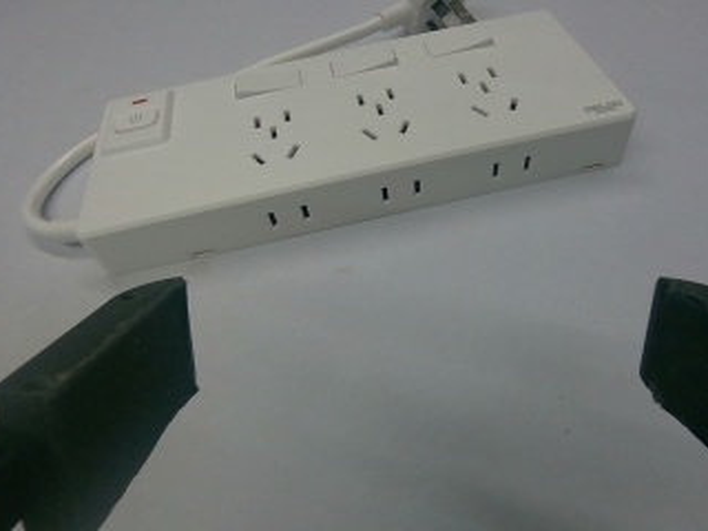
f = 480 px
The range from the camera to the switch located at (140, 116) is 212 millimetres.
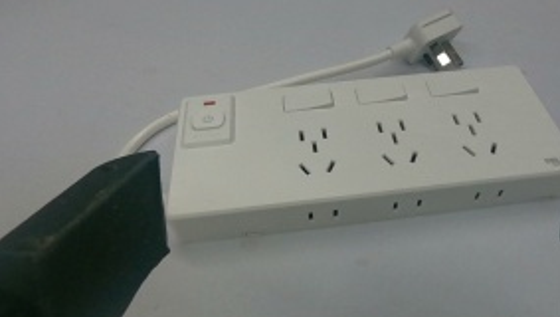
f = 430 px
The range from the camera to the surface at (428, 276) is 206 millimetres.
